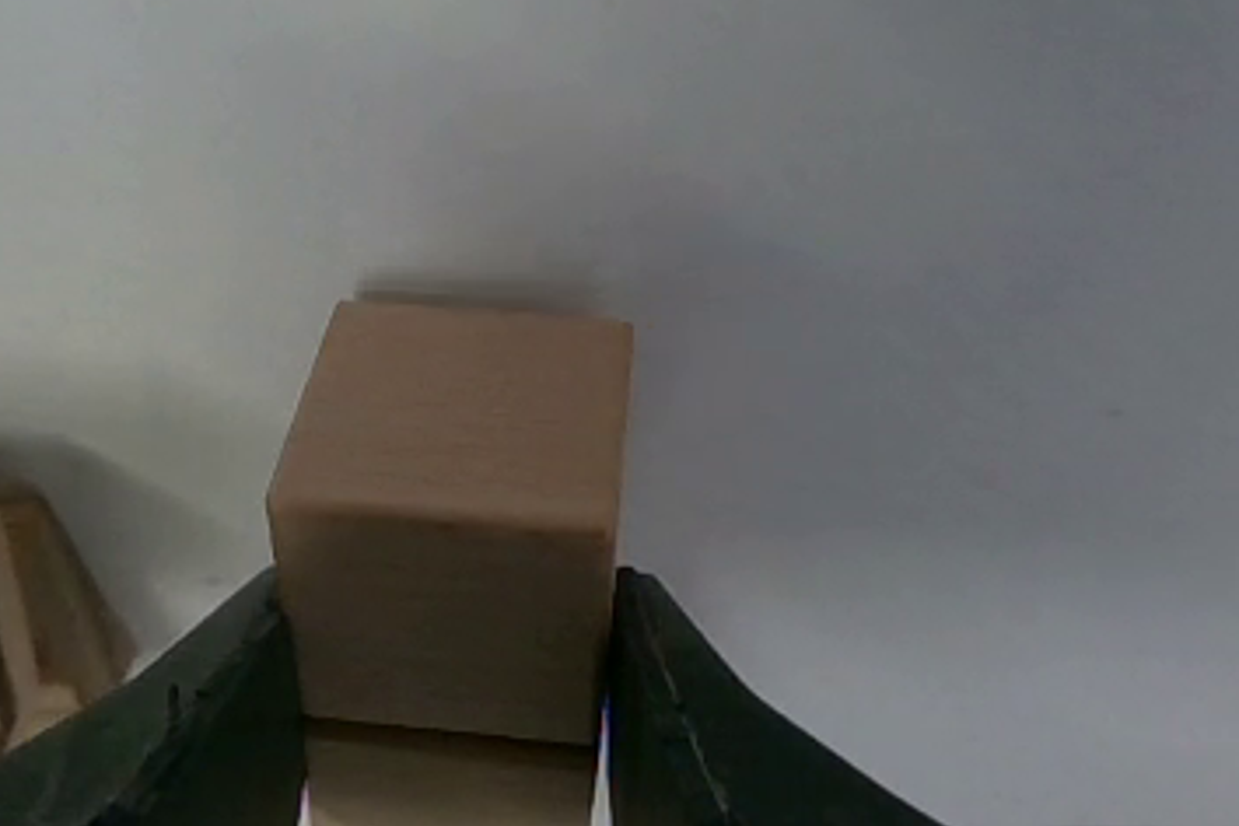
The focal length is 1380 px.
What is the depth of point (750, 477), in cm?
15.8
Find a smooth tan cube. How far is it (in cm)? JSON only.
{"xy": [446, 495], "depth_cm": 11.8}
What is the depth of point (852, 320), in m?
0.144
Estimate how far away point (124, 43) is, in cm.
12.5
